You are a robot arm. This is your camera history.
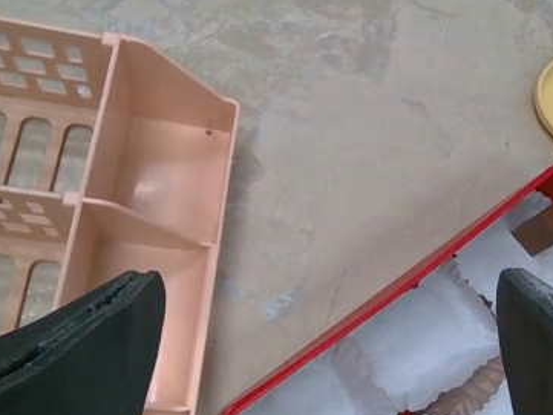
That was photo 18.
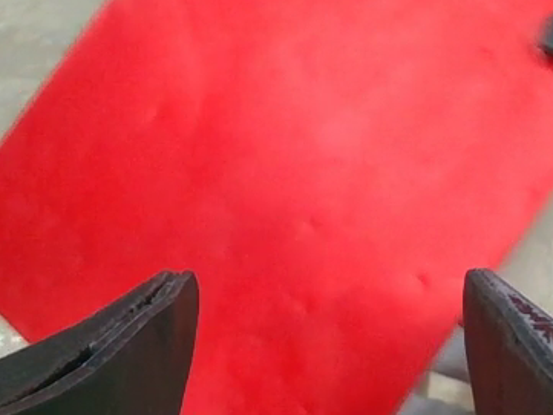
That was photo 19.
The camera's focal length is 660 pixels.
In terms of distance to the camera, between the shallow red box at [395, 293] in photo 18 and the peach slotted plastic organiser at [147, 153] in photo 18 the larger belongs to the peach slotted plastic organiser.
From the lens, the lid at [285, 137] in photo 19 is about 24.4 cm away.
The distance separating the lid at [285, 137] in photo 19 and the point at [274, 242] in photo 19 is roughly 3.9 cm.
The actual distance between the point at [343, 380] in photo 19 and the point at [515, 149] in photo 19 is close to 9.9 cm.
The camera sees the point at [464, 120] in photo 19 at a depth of 22.7 cm.
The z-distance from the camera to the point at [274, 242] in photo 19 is 23.9 cm.
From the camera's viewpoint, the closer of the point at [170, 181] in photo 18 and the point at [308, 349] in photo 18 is the point at [308, 349] in photo 18.
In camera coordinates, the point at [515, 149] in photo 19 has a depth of 22.1 cm.
